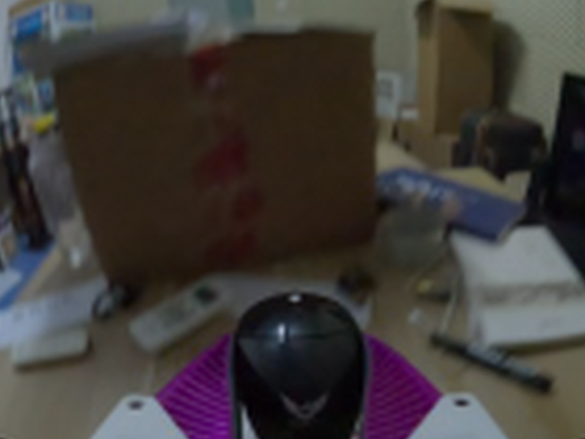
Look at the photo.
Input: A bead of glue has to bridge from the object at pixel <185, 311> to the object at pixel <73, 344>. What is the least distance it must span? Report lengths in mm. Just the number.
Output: 55
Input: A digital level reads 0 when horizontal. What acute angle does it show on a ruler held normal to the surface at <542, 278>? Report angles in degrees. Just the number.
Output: 88
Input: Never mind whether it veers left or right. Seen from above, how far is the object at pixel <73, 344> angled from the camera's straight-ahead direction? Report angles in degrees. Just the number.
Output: 68
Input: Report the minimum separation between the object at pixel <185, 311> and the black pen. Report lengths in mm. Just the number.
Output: 238
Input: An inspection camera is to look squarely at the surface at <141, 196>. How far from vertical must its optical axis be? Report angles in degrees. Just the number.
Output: 90
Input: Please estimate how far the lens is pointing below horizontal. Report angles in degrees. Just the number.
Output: 28
